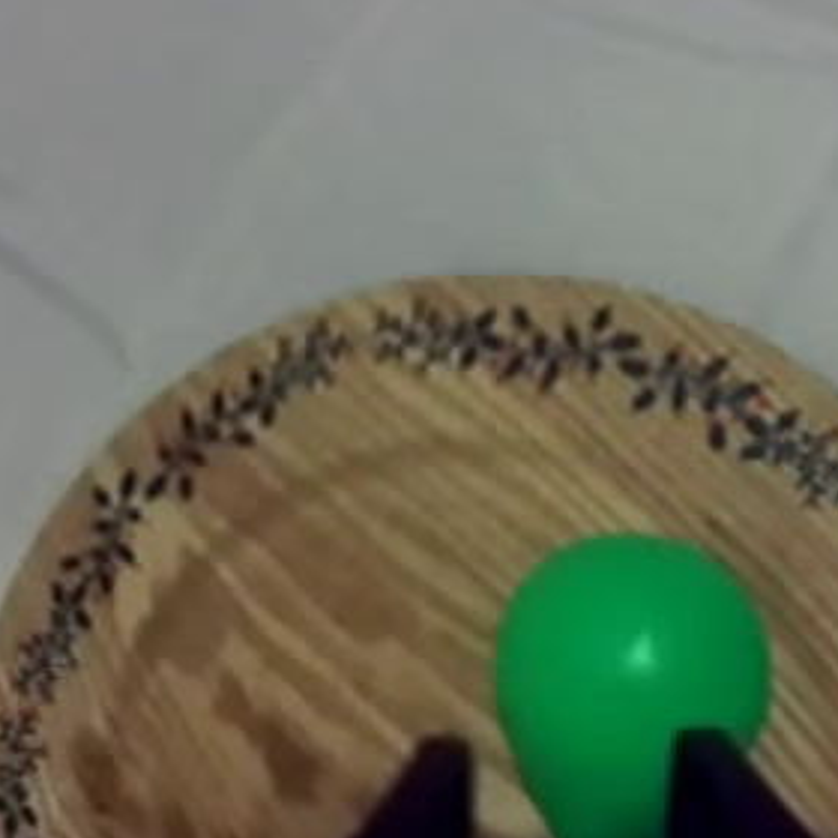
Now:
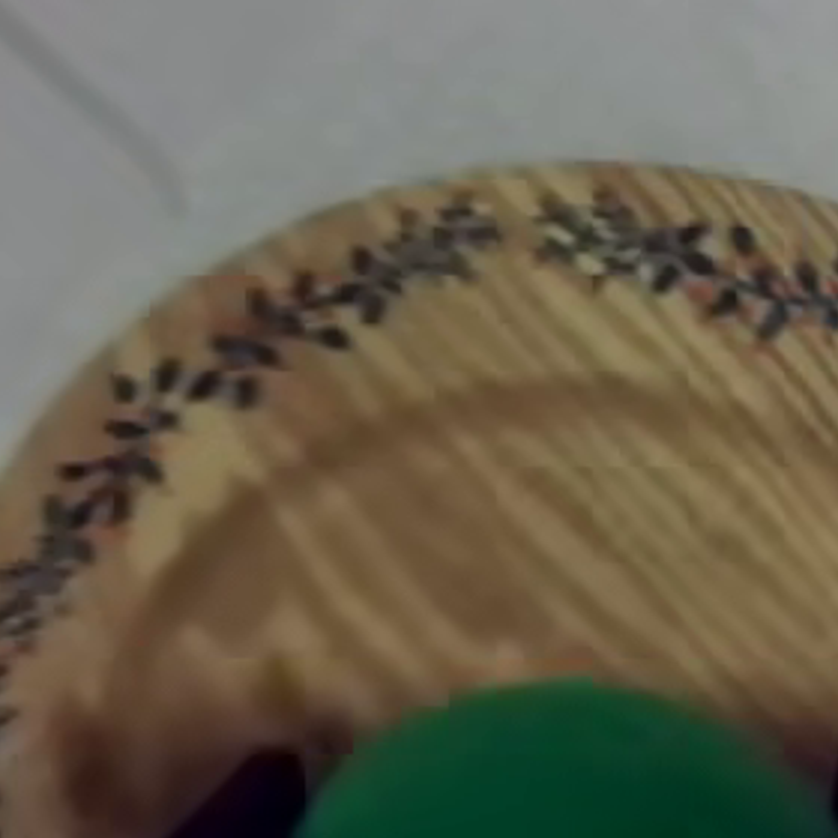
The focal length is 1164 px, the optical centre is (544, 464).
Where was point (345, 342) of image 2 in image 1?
[251, 440]
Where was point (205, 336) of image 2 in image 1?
[153, 451]
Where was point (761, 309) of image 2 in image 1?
[540, 367]
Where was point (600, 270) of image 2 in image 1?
[422, 360]
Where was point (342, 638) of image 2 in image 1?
[273, 654]
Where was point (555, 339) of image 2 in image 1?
[396, 414]
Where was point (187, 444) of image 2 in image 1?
[148, 531]
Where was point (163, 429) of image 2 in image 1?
[131, 522]
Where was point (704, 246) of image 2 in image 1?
[494, 328]
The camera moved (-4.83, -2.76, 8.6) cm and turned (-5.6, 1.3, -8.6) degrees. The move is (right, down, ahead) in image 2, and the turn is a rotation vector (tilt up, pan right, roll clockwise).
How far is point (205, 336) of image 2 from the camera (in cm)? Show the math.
In image 1: (153, 451)
Lens distortion: too large to triangulate
Depth ≈ 25.9 cm
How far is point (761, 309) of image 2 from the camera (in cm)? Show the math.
In image 1: (540, 367)
Lens distortion: small
With the camera's turn undone = (540, 367) rotated by (5.6, -1.3, 8.6) degrees = (537, 250)
Disparity in x = 537 − 761 = -224 px
Pixels from centre = 537 − 544 = -7 px
Depth = (focal length × move right − pixels from centre × move ahead) ÷ disparity = (1164 × (-4.83) − (-7) × 8.6) ÷ (-224) = (-5622.12 − (-60.2)) ÷ (-224) = -5561.92 ÷ (-224) = 24.8 cm
